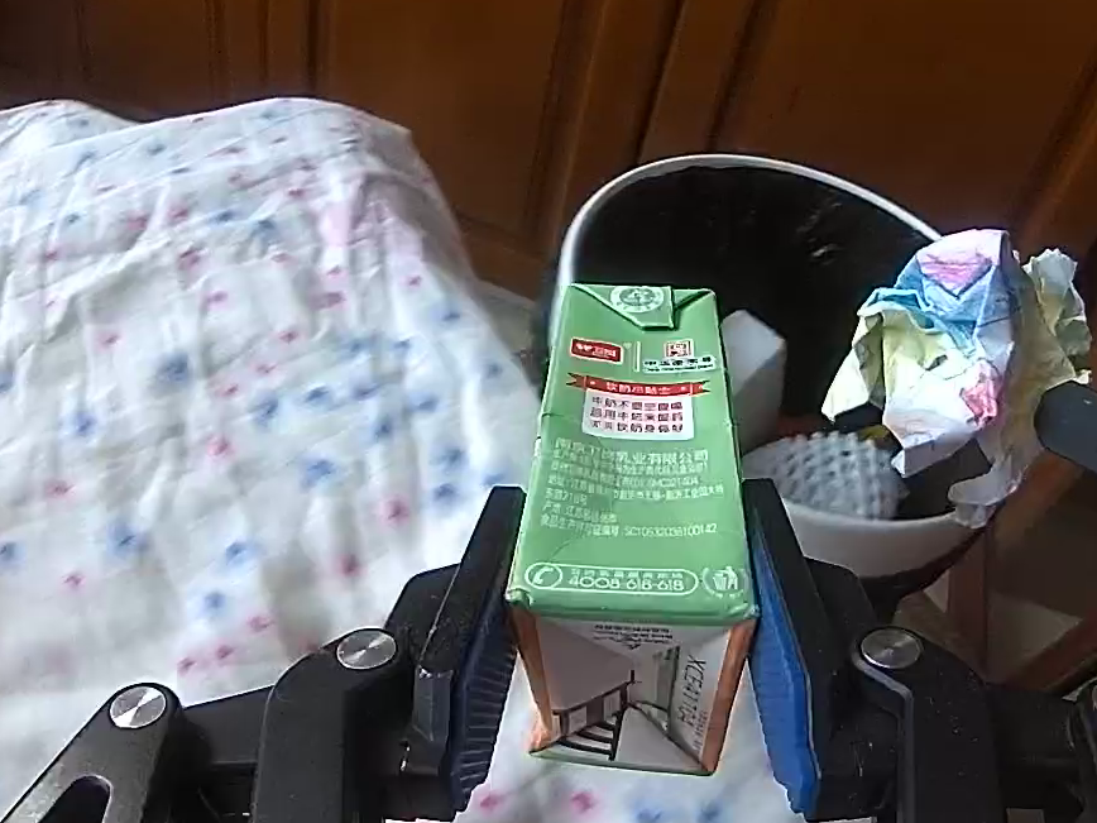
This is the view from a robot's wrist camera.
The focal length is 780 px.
width of the green milk carton at (631, 585) in mm? No need to be exact. Format: JSON
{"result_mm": 30}

